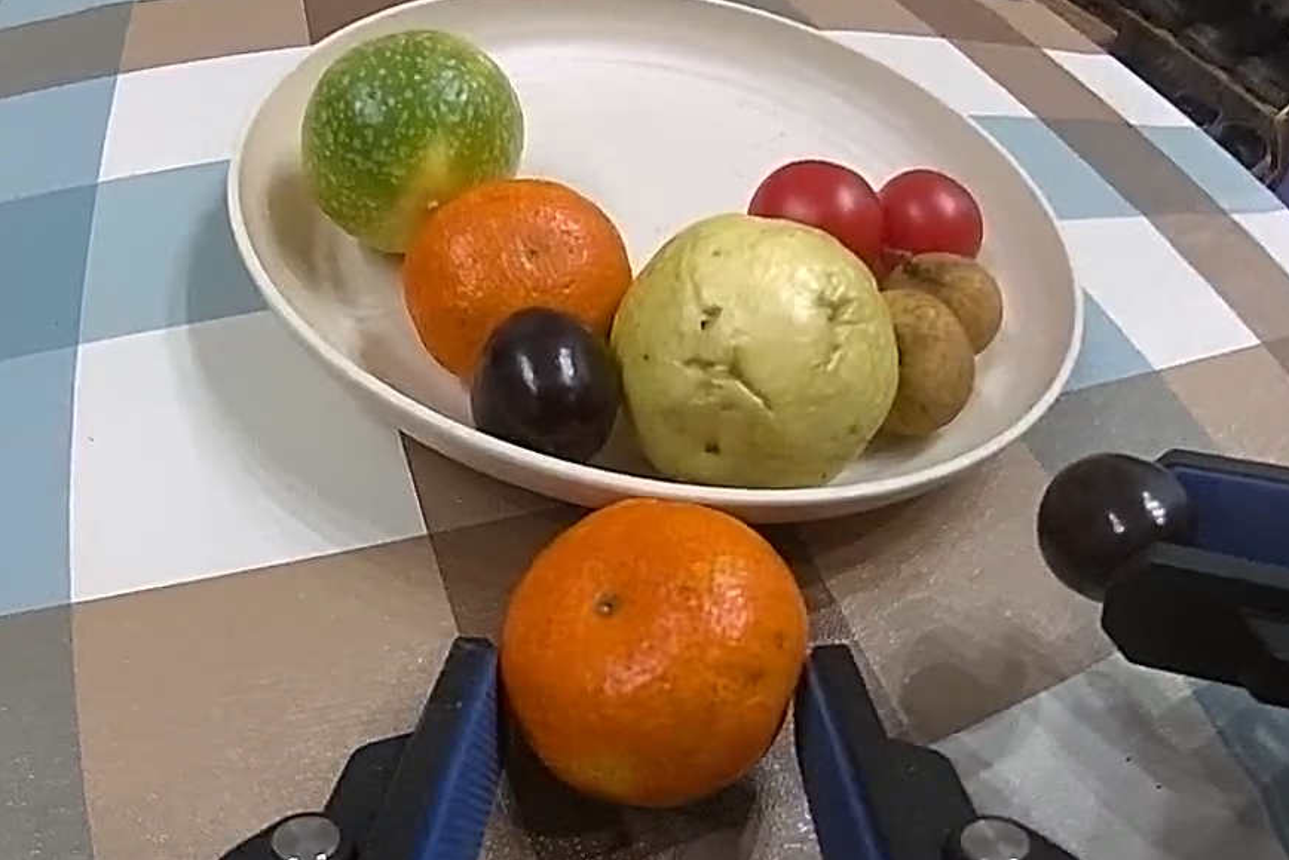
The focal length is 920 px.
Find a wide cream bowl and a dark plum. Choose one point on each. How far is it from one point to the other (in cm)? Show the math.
Wide cream bowl: pixel (1034, 269), depth ≈ 23.7 cm
Dark plum: pixel (544, 382), depth ≈ 15.7 cm
Gap in the image plane ≈ 13.1 cm
Depth gap = 23.7 − 15.7 = 8.0 cm
Distance = √(gap in the image plane² + depth gap²) = √(13.1² + 8.0²) = 15.3 cm
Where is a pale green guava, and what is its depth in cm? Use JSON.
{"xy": [750, 346], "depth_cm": 15.6}
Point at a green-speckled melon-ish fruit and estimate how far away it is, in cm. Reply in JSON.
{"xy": [409, 134], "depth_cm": 18.7}
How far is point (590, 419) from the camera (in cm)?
16.0
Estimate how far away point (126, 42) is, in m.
0.291
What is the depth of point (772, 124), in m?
0.299
